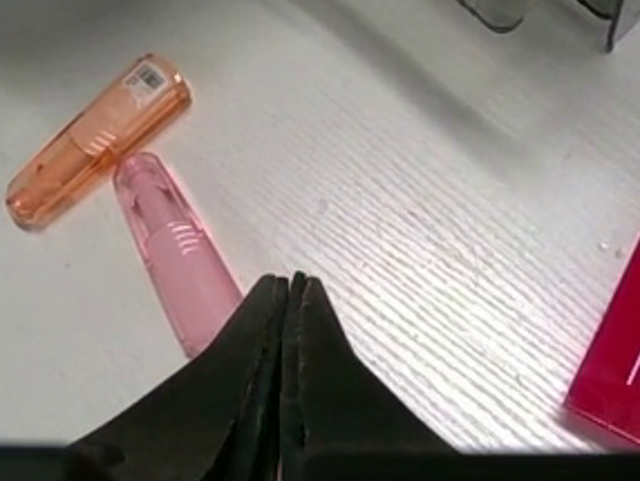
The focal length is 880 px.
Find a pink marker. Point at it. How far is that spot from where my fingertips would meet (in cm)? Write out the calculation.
Where the fingertips would meet: at (290, 299), depth ≈ 14.9 cm
Pink marker: at (200, 294), depth ≈ 31.1 cm
Forward = object depth − fingertip depth = 31.1 − 14.9 = 16.2 cm
Right of the fingertips ≈ -3.9 cm
Down from the fingertips ≈ 1.6 cm
Total distance = √(forward² + right² + down²) = √(16.2² + (-3.9)² + 1.6²) = 16.7 cm
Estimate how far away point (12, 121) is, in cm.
36.6
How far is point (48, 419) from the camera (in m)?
0.313
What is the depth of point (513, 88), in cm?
34.0
